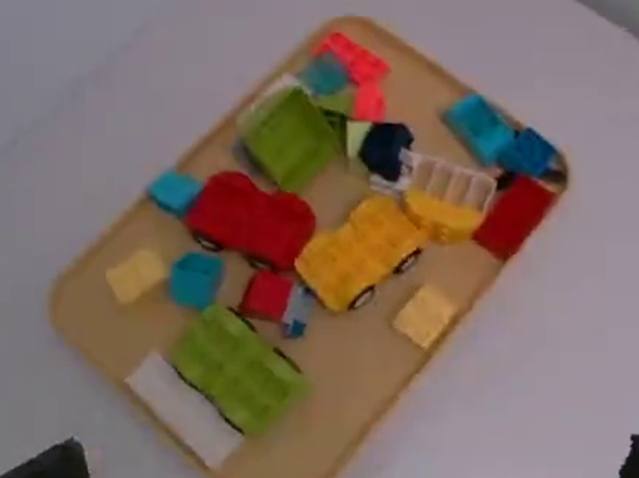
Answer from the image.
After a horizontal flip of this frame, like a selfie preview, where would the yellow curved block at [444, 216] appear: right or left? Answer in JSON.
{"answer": "left"}

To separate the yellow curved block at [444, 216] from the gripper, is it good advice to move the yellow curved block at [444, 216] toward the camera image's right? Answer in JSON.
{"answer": "yes"}

